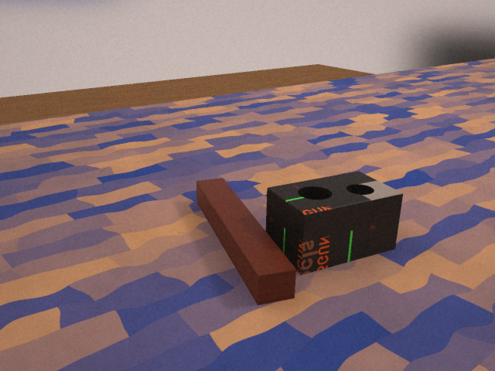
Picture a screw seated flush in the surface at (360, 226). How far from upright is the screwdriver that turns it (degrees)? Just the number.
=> 90
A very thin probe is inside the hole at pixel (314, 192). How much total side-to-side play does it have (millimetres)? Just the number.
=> 21
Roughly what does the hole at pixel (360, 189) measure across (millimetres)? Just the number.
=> 17
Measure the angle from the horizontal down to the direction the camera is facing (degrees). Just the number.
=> 22
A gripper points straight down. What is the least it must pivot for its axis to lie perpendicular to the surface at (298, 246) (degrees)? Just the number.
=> 90
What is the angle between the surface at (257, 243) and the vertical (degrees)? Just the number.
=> 90
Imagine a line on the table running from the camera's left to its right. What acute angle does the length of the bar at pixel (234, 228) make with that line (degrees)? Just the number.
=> 71
